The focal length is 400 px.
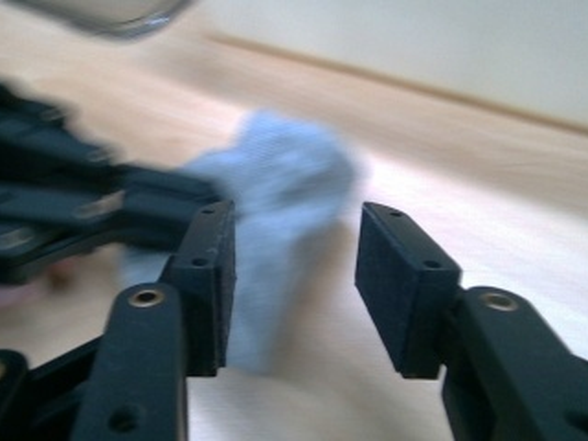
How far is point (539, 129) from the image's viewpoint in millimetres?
172

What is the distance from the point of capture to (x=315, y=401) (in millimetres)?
128

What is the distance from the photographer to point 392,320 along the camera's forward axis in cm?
8.2

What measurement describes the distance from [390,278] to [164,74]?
8.06 inches

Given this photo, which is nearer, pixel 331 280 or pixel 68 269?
pixel 331 280

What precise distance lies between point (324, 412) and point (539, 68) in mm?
148

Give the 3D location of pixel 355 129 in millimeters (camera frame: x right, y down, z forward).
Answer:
(28, -42, 187)

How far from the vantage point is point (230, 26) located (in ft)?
0.78

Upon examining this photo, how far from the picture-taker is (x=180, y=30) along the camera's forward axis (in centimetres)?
25.6

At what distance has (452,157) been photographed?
171mm

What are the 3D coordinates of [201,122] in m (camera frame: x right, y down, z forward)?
(-0.049, -0.052, 0.206)

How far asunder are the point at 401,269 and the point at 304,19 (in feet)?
0.54

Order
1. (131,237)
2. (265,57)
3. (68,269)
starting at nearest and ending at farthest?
(131,237) → (68,269) → (265,57)

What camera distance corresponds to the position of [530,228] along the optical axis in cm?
14.9

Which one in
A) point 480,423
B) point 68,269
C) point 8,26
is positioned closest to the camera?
point 480,423

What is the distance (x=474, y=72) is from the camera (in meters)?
0.17

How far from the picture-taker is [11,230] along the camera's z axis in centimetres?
10.4

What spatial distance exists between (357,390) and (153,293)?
0.281ft

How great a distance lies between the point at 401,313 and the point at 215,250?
0.04m

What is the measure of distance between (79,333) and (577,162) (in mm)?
205

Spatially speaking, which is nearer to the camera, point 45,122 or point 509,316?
point 509,316

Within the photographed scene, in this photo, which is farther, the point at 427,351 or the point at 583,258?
the point at 583,258

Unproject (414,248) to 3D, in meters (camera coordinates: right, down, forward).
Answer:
(0.023, 0.006, 0.080)
